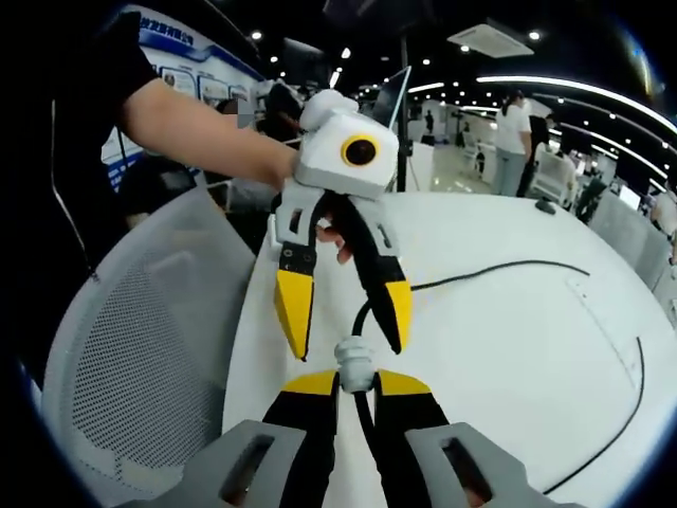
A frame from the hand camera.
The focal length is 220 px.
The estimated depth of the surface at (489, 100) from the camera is 142.7in.
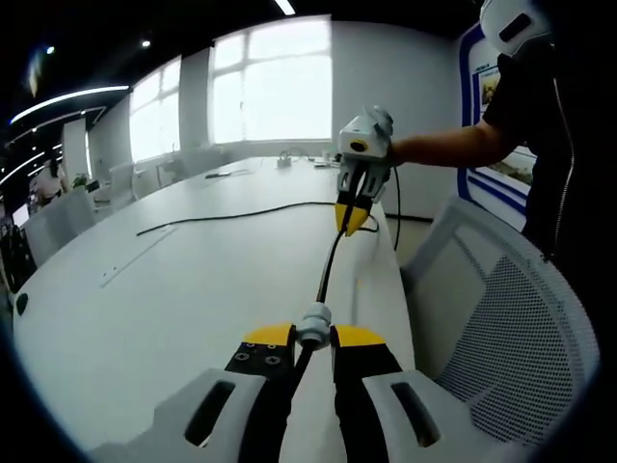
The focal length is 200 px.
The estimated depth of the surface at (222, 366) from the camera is 7.1in.
